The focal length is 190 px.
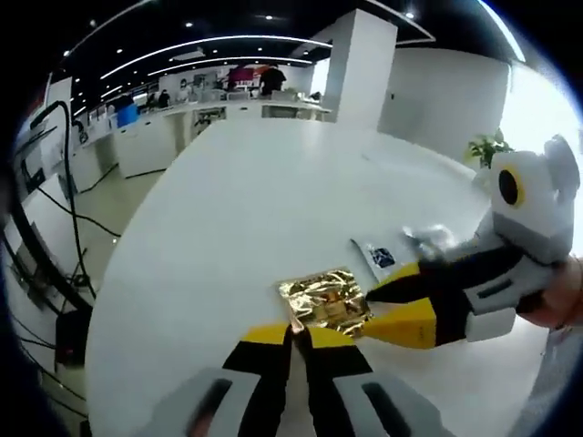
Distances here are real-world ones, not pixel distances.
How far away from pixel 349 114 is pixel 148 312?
2.81 metres

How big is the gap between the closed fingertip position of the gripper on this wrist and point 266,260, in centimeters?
5.7

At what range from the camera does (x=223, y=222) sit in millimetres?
196

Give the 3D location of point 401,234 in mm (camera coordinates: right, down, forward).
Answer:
(127, -3, 218)

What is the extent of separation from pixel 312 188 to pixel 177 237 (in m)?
0.19

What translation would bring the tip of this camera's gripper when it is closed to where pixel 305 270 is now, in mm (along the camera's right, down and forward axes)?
(8, -22, 39)

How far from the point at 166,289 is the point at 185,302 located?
0.02 m

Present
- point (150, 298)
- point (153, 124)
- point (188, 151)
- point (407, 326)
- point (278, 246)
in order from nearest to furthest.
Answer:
point (407, 326) → point (150, 298) → point (278, 246) → point (188, 151) → point (153, 124)

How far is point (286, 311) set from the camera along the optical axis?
131 mm

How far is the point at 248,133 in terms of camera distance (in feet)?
1.66

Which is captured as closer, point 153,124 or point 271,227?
point 271,227

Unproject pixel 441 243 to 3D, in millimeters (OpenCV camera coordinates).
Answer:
(193, 9, 211)

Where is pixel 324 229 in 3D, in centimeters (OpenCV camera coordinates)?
(2.7, -0.8, 20.6)

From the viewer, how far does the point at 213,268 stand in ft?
0.50

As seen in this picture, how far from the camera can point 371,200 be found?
0.886ft

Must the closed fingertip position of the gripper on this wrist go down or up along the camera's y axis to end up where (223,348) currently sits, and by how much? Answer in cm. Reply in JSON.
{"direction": "down", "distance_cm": 2.3}

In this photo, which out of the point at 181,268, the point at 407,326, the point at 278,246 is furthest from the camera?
the point at 278,246

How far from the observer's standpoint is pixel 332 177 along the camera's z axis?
310mm

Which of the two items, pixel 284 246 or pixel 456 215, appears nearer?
pixel 284 246

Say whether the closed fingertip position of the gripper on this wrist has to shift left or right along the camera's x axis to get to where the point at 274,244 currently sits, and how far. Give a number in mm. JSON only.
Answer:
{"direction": "left", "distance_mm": 21}

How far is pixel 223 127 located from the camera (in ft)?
1.90

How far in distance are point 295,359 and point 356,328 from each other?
49mm

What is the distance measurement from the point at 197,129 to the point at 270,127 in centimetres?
386.7

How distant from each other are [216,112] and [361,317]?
4620 mm

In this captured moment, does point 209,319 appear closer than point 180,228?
Yes

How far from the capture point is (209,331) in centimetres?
11.2

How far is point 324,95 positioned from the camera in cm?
233.2
